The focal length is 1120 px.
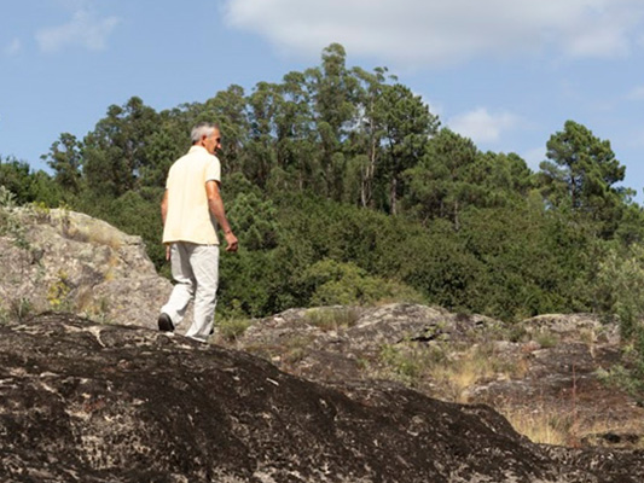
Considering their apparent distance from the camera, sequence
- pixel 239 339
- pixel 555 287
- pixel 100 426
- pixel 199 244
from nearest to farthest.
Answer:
1. pixel 100 426
2. pixel 199 244
3. pixel 239 339
4. pixel 555 287

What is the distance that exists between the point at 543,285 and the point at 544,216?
14785 mm

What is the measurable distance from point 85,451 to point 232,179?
51.8 meters

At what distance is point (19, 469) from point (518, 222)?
4293cm

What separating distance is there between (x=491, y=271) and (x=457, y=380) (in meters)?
17.9

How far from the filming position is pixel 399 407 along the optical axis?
6.53 meters

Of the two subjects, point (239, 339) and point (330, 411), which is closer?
point (330, 411)

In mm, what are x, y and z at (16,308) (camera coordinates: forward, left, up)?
(13114, 3637, -802)

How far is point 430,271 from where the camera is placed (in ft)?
106

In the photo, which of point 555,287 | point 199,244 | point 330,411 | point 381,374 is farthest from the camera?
point 555,287

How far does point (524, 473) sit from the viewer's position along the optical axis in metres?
6.12

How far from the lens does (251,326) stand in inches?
850

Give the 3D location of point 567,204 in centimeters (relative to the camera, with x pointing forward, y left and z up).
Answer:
(6707, -1438, 218)

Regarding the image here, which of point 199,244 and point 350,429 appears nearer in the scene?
point 350,429

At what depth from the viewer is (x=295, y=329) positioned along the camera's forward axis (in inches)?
826

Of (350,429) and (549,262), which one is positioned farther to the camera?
(549,262)

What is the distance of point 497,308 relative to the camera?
30.2m

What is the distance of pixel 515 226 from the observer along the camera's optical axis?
148ft

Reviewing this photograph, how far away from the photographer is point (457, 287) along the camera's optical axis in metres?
31.8

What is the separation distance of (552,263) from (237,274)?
35.7 feet

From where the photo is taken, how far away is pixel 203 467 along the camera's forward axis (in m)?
4.88

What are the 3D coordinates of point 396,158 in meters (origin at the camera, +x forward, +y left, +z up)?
(72.36, -4.79, 5.32)

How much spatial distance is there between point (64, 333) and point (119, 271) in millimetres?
13334
